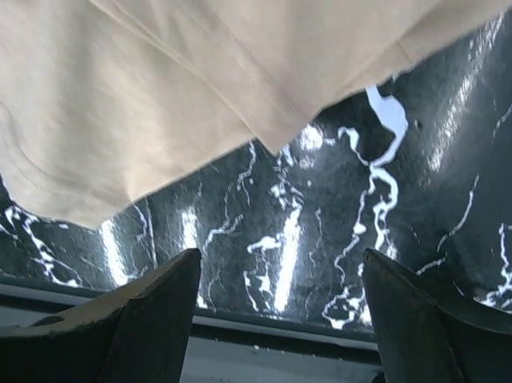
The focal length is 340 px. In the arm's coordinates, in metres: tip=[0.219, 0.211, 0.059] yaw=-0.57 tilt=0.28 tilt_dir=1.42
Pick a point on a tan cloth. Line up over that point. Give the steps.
Tan cloth: pixel (125, 93)
Going straight down, the gripper lands at: (290, 194)
Offset right in the picture ≈ -0.076 m
Offset up in the picture ≈ 0.057 m
Picture right, in the arm's axes = (cos(yaw), sin(yaw)) = (cos(-0.57), sin(-0.57)) = (0.842, -0.540)
Picture up, in the arm's axes = (-sin(yaw), cos(yaw)) = (0.540, 0.842)
Move = offset right × picture right + offset up × picture up = -0.076 × (0.842, -0.540) + 0.057 × (0.540, 0.842) = (-0.033, 0.089) m
Target = tip + move = (0.219, 0.211) + (-0.033, 0.089) = (0.186, 0.300) m
Length of the move = √((-0.033)² + 0.089²) = 0.095 m
Lined up before moving (within 0.02 m)? 0.095 ≥ 0.02, so no
